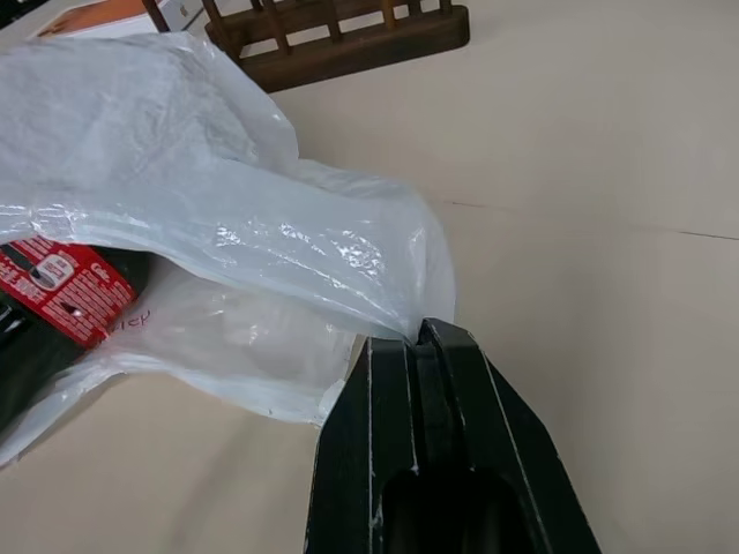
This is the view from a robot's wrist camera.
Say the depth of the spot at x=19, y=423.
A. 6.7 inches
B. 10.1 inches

A

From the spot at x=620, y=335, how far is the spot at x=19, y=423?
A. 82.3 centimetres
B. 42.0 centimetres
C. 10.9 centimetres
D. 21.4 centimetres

D

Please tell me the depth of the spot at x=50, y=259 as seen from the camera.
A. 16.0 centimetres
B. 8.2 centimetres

A

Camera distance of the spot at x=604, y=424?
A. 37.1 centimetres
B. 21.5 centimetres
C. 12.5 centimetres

C

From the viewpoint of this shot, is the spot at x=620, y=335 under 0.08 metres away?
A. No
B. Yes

A

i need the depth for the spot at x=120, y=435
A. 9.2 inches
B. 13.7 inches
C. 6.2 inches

C

